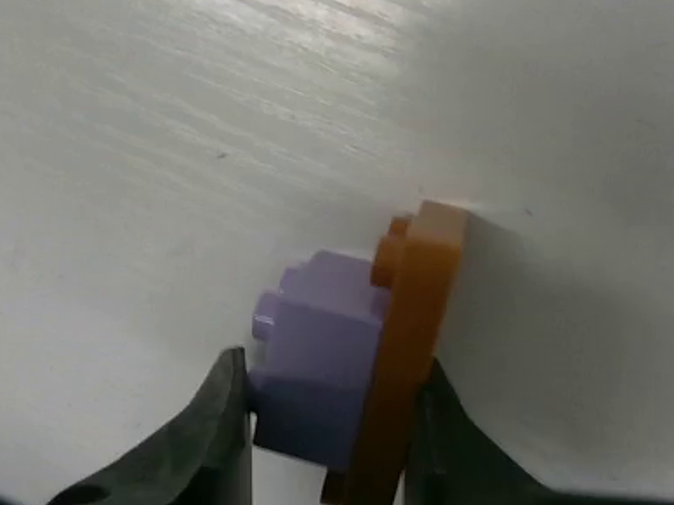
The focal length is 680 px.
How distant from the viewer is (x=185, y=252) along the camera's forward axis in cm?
15.1

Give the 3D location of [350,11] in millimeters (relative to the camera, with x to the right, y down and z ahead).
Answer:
(3, -46, 132)

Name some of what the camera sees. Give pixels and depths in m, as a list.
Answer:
- brown-orange plate [405,339]: 0.117 m
- lavender brick [311,347]: 0.124 m

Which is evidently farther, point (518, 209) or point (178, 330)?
point (178, 330)

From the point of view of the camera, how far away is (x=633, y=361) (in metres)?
0.140

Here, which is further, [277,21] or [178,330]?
[178,330]

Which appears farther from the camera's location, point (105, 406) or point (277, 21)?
point (105, 406)

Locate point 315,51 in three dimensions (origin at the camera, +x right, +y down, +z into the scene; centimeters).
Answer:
(-0.4, -3.9, 13.5)

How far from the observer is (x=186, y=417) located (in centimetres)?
10.5

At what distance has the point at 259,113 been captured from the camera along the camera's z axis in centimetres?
14.0

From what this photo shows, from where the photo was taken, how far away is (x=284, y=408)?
0.127 m

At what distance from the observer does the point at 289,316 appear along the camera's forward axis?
4.88 inches

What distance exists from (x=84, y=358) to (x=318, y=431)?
6.8 centimetres

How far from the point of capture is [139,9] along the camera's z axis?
0.139 meters

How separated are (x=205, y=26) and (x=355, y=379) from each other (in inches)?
2.95

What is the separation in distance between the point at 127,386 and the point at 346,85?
8.7cm

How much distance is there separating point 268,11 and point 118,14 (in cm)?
3.1

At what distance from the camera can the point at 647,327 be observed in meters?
0.137
